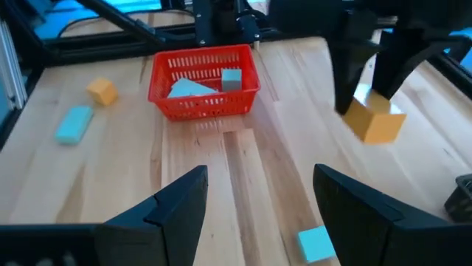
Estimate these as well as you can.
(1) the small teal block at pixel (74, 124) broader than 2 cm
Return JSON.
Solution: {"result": true}
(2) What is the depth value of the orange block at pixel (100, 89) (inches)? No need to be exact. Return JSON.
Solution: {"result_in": 15}
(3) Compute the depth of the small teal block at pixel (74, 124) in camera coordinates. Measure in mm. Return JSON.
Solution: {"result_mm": 349}
